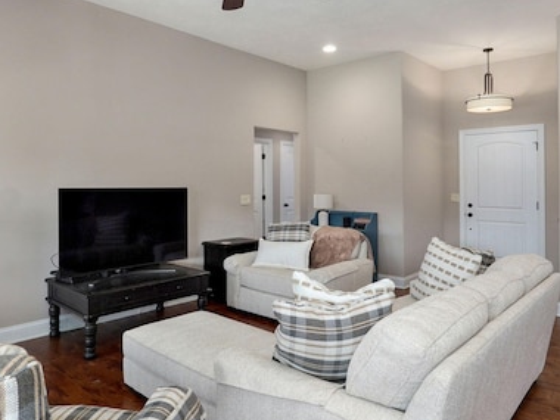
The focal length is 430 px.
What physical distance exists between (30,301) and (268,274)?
2057 millimetres

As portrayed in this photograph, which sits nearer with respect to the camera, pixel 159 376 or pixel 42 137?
pixel 159 376

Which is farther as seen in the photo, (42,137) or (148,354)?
(42,137)

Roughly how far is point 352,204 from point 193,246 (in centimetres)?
223

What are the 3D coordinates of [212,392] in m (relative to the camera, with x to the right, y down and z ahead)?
(-0.32, 0.87, 2.12)

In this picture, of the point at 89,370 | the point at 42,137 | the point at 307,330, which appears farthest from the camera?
the point at 42,137

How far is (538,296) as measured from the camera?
223cm

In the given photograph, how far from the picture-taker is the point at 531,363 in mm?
2497

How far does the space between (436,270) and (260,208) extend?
10.7ft

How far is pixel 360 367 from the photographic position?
1.52m

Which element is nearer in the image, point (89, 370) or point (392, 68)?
point (89, 370)

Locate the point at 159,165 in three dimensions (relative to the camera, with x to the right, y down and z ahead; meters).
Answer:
(-1.26, -0.47, 4.52)

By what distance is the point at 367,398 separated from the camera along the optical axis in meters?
1.53

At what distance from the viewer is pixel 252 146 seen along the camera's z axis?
18.1ft

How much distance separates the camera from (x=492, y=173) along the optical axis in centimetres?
581

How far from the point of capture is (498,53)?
5.40m

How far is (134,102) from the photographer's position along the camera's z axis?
14.0 feet

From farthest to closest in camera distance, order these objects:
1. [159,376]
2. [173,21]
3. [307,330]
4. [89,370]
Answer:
[173,21] > [89,370] > [159,376] > [307,330]

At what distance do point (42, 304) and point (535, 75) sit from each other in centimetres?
607

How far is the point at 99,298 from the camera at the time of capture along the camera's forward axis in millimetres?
3280

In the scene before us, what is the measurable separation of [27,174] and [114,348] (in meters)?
1.60

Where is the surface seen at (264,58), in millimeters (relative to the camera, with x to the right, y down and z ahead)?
(-206, -1991, 5588)

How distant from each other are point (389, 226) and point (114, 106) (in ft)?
11.5
